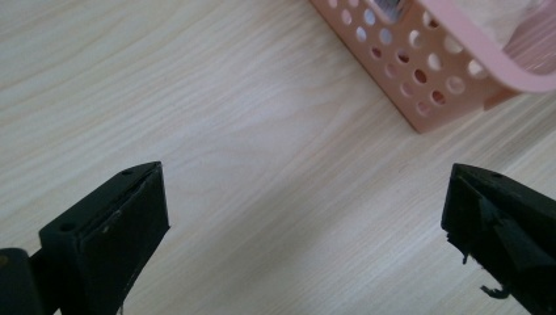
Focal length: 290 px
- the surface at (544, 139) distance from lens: 193 mm
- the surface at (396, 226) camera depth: 175 mm
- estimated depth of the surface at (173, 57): 195 mm
